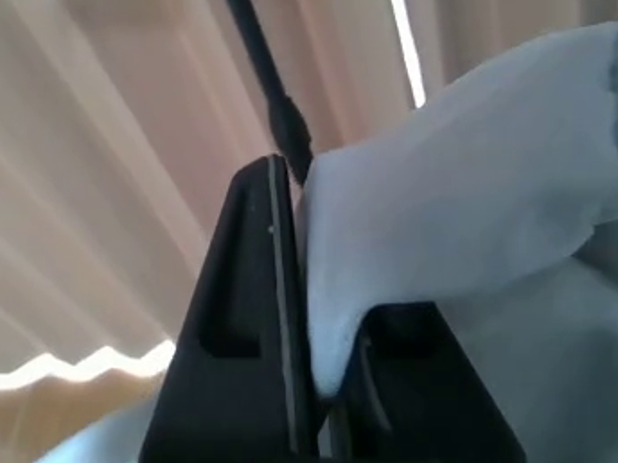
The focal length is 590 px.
What's the distance to the spot at pixel 87,297 from the camera position (centimetres)? Return JSON.
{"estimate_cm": 123.1}
For this image, determine the depth of the spot at pixel 85,187. I need it in centimetres. Return JSON.
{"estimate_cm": 97.3}
Range to the spot at pixel 132,72 (centimetres)? Return JSON.
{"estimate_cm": 79.3}
depth of the spot at pixel 87,368
I need it in centimetres. Return JSON.
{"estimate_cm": 152.8}
Give the depth of the spot at pixel 13,307 relative to the camera. I need it in centimetres. Return JSON.
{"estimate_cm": 126.9}
Along the viewing direction, how far away is the spot at pixel 376,8 (centimetres)? Return JSON.
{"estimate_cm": 73.2}
